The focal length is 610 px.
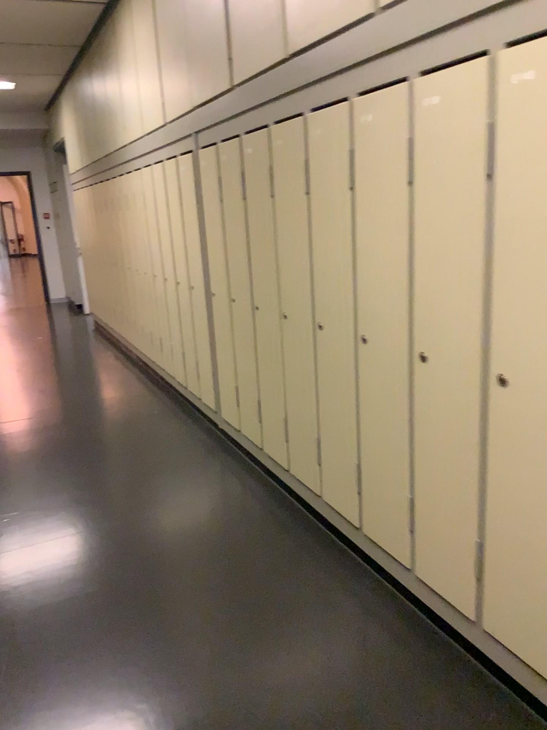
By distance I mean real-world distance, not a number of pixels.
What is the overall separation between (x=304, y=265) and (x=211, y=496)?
1346 millimetres

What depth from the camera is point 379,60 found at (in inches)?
72.8

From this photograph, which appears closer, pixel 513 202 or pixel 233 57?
pixel 513 202

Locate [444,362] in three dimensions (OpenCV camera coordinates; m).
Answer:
(0.51, 0.02, 1.79)

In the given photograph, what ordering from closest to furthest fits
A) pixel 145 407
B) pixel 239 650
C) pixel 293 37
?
pixel 239 650, pixel 293 37, pixel 145 407

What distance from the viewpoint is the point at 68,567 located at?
2539 mm

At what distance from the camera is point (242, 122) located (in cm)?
285

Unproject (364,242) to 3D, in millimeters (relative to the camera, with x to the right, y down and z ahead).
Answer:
(309, -383, 2027)

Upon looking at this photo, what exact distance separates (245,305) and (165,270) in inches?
55.6

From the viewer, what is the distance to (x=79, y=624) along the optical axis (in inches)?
86.0

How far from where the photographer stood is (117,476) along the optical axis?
3.41m

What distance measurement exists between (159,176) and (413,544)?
3221mm

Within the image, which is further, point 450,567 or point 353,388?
point 353,388

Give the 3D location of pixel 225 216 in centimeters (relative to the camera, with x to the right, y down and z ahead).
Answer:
(-25, -74, 320)

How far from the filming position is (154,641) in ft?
6.81

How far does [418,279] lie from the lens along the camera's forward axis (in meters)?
1.84

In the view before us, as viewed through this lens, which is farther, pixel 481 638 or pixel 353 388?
pixel 353 388

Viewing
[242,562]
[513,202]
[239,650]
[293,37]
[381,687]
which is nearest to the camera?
[513,202]

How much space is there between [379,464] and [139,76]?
3303mm

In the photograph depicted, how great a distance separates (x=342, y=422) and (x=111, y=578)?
44.2 inches

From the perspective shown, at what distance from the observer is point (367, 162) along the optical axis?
6.37ft

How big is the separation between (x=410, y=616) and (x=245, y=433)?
62.0 inches

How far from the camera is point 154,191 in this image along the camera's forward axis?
4.45 meters
